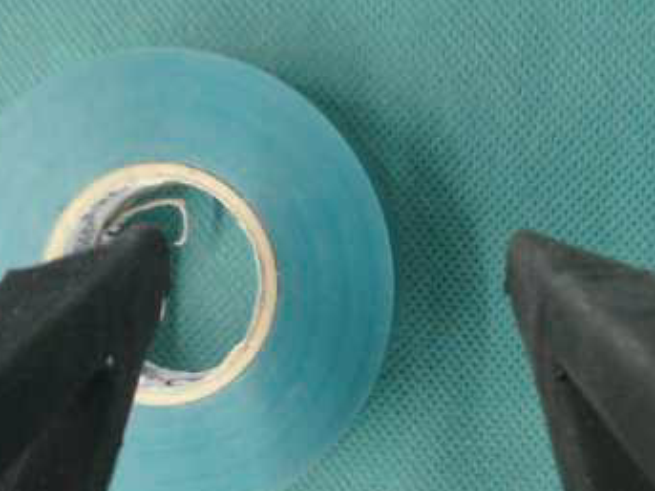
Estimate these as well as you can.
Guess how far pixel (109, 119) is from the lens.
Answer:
approximately 7.4 in
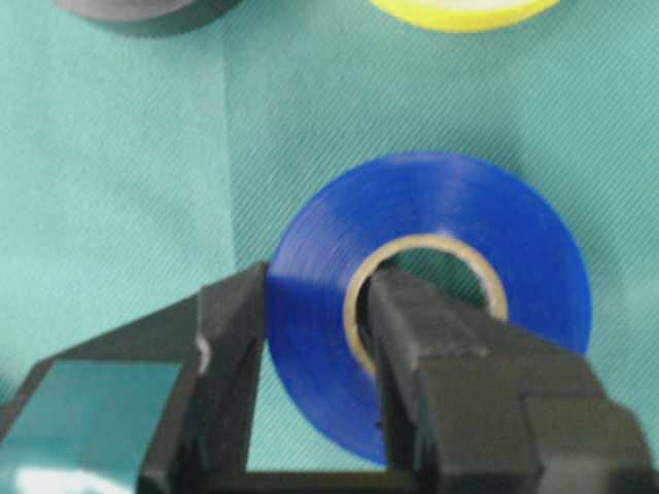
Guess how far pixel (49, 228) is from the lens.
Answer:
approximately 7.0 in
